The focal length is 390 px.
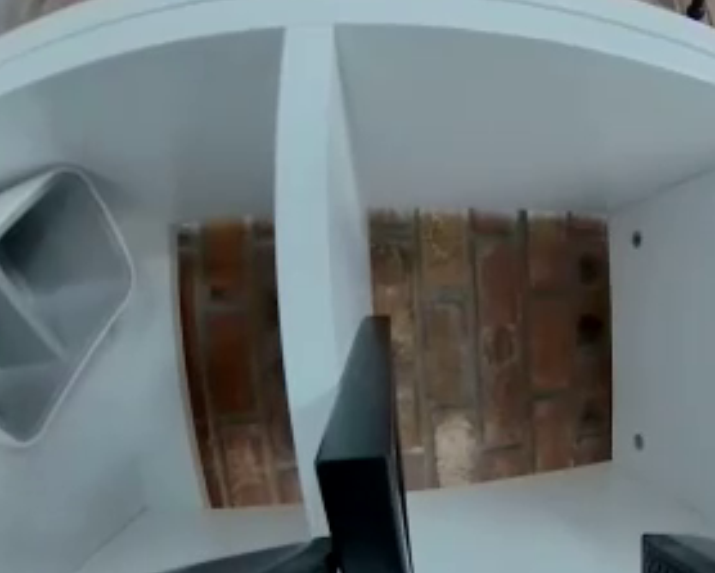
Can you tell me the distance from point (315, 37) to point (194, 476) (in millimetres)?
379

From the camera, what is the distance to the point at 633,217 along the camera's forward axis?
288mm

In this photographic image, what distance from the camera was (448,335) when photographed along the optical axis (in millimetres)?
420

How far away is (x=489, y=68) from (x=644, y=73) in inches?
2.51

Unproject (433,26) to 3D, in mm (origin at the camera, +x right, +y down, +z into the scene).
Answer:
(20, -90, 125)

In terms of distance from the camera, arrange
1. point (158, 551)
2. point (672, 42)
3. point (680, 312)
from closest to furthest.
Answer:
point (672, 42) < point (680, 312) < point (158, 551)

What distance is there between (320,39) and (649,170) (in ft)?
0.743

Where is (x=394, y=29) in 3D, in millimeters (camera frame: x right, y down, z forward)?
(8, -89, 128)

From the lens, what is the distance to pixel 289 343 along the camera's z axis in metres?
0.118

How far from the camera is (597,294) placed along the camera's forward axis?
40.8 centimetres

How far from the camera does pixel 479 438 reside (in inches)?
15.99

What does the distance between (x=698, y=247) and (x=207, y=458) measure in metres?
0.521

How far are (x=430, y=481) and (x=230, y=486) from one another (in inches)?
9.15

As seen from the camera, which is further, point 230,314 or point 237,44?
point 230,314

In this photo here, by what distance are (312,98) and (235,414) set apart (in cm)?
38.6

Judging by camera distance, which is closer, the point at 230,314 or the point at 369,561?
the point at 369,561

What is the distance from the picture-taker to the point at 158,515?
0.335 m

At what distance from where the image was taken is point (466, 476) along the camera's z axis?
40.2 centimetres

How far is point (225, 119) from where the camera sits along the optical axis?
0.631ft

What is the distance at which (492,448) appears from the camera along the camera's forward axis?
1.323 feet

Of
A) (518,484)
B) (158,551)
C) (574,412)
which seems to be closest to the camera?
(158,551)

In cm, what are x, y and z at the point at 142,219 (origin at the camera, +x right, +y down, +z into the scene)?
(-19.1, -6.2, 35.6)

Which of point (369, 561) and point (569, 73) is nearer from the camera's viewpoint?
point (369, 561)
